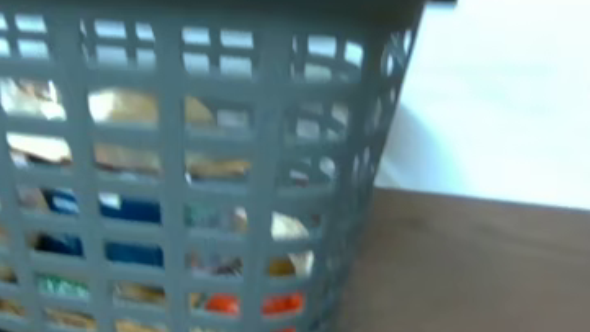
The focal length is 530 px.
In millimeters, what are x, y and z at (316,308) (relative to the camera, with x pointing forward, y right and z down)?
(251, 10, 68)

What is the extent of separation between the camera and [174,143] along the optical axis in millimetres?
193

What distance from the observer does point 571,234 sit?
57.6 centimetres

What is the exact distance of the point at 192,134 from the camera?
0.19 meters

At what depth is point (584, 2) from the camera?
1.785ft

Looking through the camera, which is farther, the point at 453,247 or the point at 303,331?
the point at 453,247

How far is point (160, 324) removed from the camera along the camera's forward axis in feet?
0.81

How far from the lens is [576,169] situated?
615 mm

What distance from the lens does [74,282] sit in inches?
9.33

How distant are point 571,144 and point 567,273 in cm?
16.3

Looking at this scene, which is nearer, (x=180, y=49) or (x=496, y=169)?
(x=180, y=49)

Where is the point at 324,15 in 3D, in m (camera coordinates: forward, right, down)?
(0.168, 0.009, -0.046)

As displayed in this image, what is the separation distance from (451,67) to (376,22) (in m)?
0.43

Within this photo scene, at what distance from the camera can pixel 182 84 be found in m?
0.18

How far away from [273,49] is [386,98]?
5.4cm

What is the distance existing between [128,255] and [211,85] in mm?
96

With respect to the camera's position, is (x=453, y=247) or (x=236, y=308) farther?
(x=453, y=247)

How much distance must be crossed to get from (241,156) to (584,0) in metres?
0.48

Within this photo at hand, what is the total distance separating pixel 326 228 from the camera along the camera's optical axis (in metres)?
0.22

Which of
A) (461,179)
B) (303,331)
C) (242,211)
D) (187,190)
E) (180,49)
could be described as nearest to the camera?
(180,49)

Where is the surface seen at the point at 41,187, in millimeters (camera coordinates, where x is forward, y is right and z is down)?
(205, -103, 8)

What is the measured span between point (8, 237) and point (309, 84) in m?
0.15

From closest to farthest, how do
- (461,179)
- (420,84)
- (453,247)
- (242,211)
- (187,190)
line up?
(187,190) → (242,211) → (453,247) → (420,84) → (461,179)
